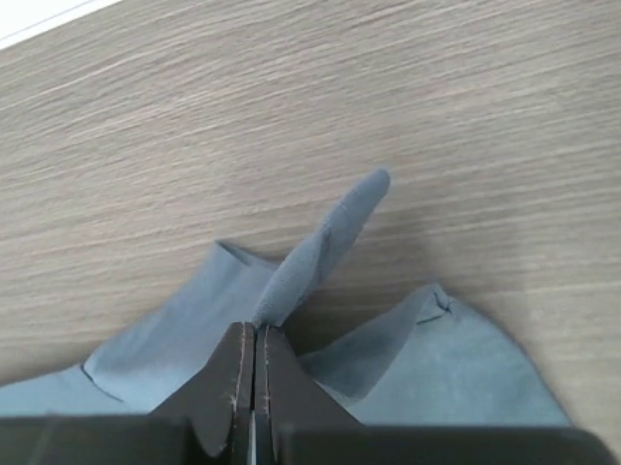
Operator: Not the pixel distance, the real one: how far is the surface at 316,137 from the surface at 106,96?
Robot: My estimate is 147 millimetres.
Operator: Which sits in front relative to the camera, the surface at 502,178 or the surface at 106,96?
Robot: That's the surface at 502,178.
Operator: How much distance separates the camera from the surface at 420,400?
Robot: Estimated at 256 millimetres.
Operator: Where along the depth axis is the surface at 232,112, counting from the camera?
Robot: Around 312 millimetres.
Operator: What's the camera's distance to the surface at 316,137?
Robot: Roughly 293 millimetres.
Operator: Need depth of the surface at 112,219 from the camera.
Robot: 343 millimetres.
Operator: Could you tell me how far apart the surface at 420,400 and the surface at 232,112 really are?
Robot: roughly 182 millimetres
